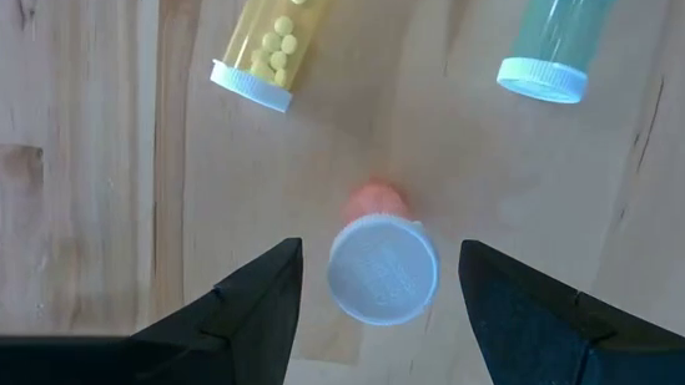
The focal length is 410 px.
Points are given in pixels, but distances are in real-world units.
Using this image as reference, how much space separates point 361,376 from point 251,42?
143 millimetres

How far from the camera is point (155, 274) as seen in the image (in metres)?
0.17

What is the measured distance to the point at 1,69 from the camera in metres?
0.15

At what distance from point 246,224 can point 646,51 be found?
0.16 meters

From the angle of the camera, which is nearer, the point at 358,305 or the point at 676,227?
the point at 358,305

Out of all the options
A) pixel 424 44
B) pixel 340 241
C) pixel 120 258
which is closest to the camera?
pixel 340 241

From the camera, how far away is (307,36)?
0.465 feet

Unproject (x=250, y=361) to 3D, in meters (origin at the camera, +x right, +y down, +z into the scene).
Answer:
(-0.015, 0.027, 0.065)

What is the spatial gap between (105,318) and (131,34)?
0.390 ft

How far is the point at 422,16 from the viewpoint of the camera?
5.67 inches

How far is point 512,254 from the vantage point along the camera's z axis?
0.529 feet

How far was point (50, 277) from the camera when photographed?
173 mm

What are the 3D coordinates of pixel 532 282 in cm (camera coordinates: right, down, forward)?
(3.8, 1.8, 7.9)

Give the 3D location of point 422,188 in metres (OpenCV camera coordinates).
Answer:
(0.031, -0.002, 0.158)

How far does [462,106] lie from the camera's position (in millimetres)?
150

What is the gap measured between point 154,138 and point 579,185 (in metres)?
0.17

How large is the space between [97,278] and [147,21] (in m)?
0.11

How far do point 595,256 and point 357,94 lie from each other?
0.379 feet

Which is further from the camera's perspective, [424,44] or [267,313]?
[424,44]

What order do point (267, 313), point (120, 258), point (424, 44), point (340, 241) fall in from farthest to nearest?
point (120, 258)
point (424, 44)
point (340, 241)
point (267, 313)

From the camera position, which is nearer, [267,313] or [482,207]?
[267,313]

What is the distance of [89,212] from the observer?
0.17 meters

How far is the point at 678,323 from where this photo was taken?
0.16 meters
